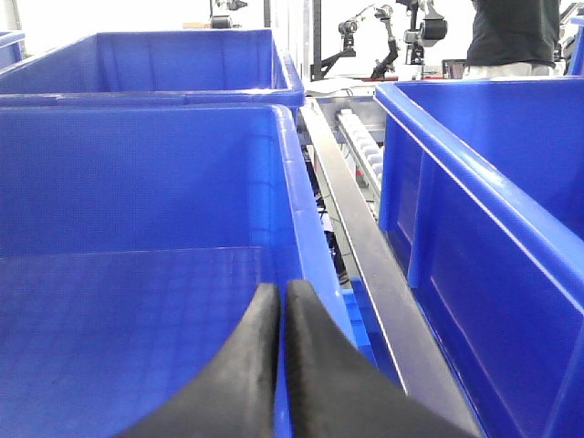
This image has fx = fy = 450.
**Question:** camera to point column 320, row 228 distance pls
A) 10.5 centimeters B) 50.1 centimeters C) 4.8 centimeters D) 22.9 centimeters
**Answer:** D) 22.9 centimeters

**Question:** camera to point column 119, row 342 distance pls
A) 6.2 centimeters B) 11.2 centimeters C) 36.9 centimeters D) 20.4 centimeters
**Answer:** C) 36.9 centimeters

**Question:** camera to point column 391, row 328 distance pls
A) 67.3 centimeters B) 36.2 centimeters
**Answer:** B) 36.2 centimeters

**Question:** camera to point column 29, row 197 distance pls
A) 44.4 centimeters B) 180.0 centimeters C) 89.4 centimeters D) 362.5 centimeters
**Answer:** A) 44.4 centimeters

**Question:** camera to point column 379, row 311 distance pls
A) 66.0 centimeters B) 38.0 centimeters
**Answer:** B) 38.0 centimeters

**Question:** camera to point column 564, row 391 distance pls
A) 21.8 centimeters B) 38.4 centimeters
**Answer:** A) 21.8 centimeters

